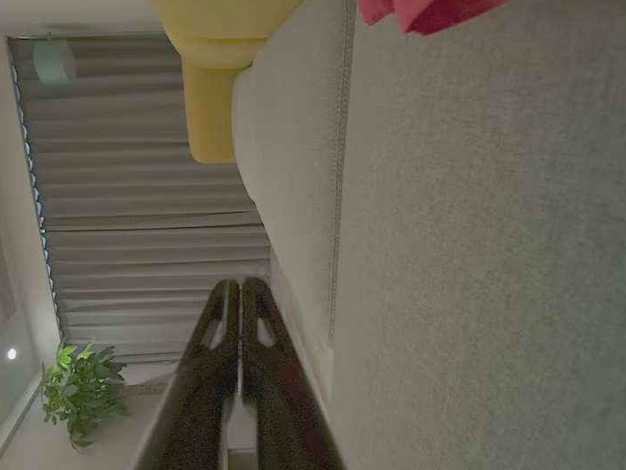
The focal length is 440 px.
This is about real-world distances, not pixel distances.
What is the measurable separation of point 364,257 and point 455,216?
0.416ft

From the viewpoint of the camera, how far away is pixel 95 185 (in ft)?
11.525

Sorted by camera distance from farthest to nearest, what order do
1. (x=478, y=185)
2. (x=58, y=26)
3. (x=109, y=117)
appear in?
(x=109, y=117) > (x=58, y=26) > (x=478, y=185)

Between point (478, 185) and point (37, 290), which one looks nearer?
point (478, 185)

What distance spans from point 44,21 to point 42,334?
107.28 inches

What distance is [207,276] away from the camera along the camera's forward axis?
3920 millimetres

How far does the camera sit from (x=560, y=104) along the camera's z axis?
15.6 centimetres

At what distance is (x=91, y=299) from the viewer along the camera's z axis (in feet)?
12.392

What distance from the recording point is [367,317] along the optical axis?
1.065 feet

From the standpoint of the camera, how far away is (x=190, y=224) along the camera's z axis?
377.9cm

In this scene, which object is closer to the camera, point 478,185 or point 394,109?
point 478,185

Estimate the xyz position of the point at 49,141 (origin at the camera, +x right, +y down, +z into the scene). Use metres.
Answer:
(-2.175, -0.787, 3.341)

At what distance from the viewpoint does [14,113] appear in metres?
3.169

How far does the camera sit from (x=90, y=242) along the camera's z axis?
3634 mm

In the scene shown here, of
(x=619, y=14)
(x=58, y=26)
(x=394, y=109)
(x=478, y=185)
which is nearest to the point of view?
(x=619, y=14)

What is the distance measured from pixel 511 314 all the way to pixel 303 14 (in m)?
0.629

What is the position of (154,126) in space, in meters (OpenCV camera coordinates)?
(-1.313, -0.904, 3.494)

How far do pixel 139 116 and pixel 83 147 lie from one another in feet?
1.774

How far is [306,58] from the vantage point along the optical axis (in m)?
0.631

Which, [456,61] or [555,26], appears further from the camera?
[456,61]

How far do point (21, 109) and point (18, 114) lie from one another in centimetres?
6.6

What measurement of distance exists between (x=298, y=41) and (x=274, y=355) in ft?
2.263

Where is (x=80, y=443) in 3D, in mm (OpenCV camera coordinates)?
(-1745, 1583, 2971)
